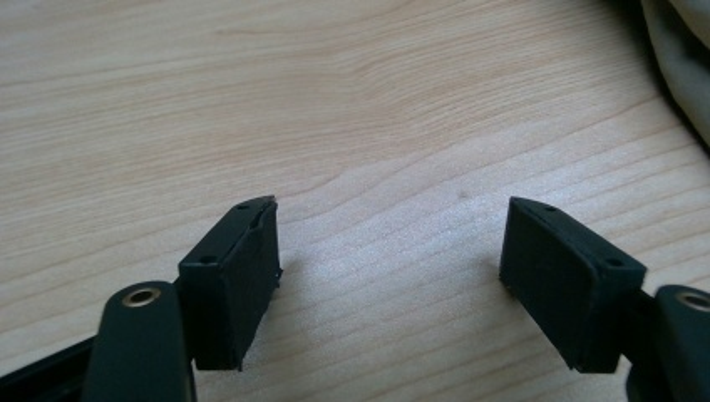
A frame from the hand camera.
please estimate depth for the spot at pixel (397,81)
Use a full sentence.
The spot at pixel (397,81) sits 0.148 m from the camera.

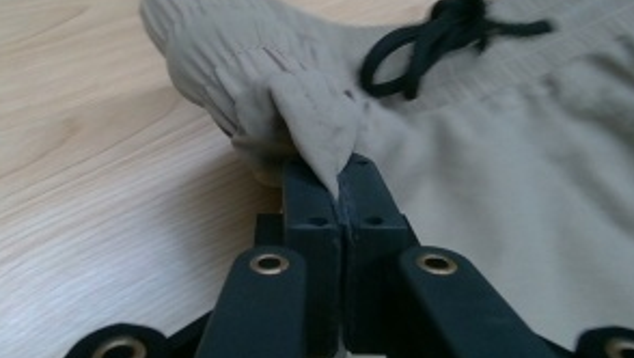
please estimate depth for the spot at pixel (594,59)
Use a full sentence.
The spot at pixel (594,59) sits 0.240 m from the camera.

